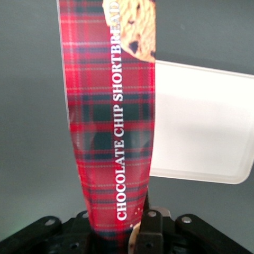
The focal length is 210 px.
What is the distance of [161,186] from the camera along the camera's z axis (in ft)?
1.704

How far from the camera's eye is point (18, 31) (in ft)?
1.386

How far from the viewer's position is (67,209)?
541mm

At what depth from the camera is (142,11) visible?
0.077m

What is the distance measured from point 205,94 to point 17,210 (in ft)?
1.812

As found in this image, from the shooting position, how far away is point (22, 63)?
1.442ft

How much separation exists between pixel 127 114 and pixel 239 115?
46.4 centimetres

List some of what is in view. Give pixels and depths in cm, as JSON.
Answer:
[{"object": "red cookie box", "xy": [113, 111], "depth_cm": 8.4}]

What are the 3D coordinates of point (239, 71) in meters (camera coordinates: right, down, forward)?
(0.248, -0.121, 0.437)

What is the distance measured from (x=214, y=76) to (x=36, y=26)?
384mm

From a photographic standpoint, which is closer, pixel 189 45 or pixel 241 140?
pixel 189 45

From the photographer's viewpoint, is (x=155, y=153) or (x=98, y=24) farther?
(x=155, y=153)

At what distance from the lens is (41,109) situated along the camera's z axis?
0.466m

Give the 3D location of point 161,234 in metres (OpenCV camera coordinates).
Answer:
(0.016, 0.050, 0.093)

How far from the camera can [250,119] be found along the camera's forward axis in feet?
1.531

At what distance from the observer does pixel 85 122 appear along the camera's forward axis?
0.286 ft
